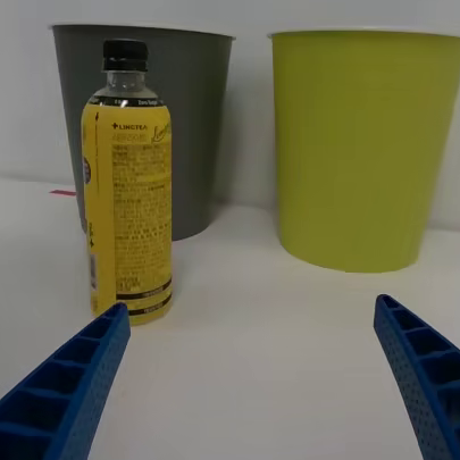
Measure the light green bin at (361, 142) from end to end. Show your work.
True size ≈ 22.8 cm
Edge pixels: (370, 30), (370, 272)
Apparent size = 272 − 30 = 242 px
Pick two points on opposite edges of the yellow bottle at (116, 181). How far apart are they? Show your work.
True size ≈ 6.0 cm
Edge pixels: (84, 181), (170, 181)
Apparent size = 170 − 84 = 86 px
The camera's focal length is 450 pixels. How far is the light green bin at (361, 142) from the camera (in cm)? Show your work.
Depth = focal length × true size ÷ apparent size = 450 × 22.8 ÷ 242 = 42.4 cm
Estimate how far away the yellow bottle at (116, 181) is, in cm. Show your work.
Depth = focal length × true size ÷ apparent size = 450 × 6.0 ÷ 86 = 31.4 cm
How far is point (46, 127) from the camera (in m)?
0.698
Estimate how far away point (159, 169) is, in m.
0.315
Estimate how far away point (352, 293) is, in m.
0.400
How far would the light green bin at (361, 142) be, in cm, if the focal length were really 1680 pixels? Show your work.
Depth = focal length × true size ÷ apparent size = 1680 × 22.8 ÷ 242 = 158.3 cm
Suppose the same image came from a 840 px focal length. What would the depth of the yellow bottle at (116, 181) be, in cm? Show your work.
Depth = focal length × true size ÷ apparent size = 840 × 6.0 ÷ 86 = 58.6 cm
